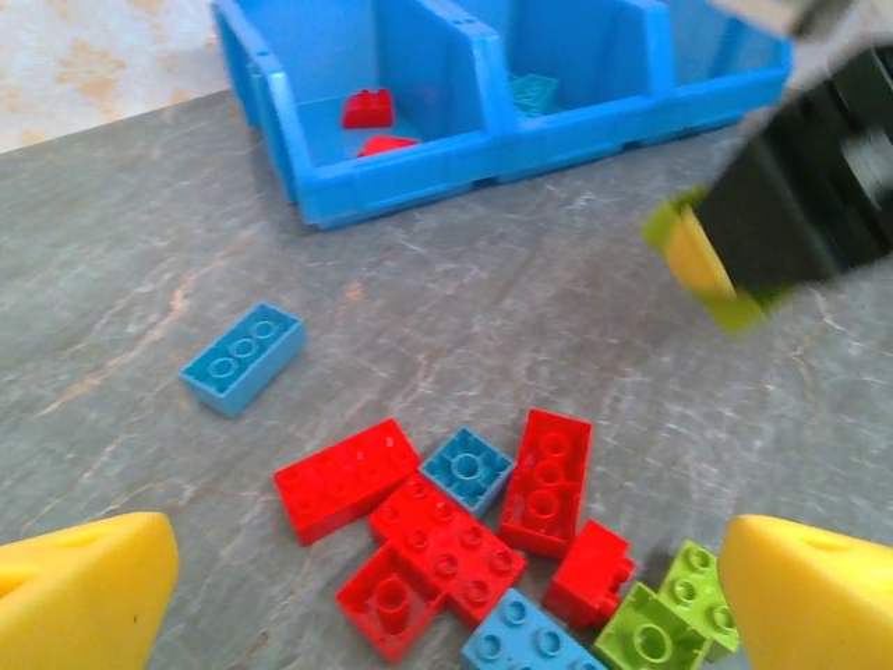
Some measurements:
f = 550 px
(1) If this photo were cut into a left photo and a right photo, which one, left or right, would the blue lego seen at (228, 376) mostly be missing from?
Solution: Right
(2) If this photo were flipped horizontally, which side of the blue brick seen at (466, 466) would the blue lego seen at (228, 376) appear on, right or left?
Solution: Right
